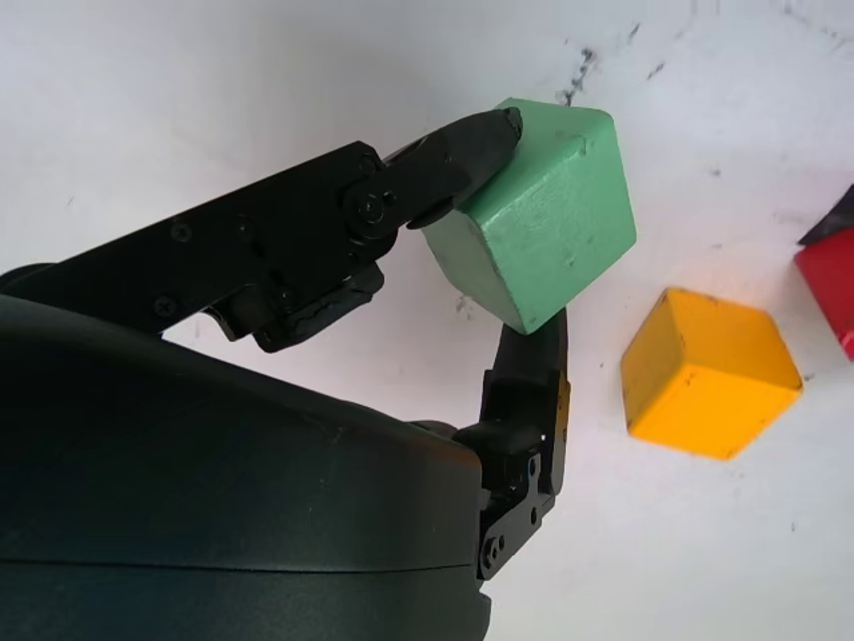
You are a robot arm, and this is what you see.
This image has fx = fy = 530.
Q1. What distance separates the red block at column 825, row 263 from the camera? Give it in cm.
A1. 18.9

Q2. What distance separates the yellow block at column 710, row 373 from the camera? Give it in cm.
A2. 18.8

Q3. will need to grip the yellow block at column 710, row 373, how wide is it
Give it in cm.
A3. 7.0

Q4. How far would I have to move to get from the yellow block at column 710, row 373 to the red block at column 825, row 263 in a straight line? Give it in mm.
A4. 58

